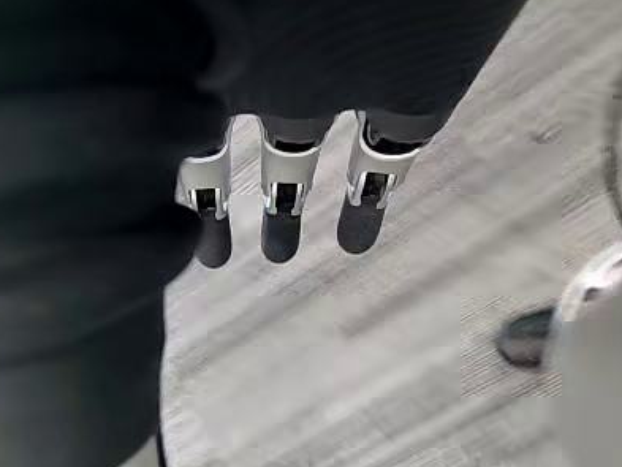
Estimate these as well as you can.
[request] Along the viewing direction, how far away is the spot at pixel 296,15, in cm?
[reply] 7.3
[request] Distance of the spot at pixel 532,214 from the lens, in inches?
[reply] 22.5
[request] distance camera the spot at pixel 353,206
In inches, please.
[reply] 7.0
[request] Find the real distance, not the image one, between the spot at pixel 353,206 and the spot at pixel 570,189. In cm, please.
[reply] 47.1
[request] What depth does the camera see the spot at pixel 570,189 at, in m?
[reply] 0.569
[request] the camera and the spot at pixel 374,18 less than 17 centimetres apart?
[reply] Yes.
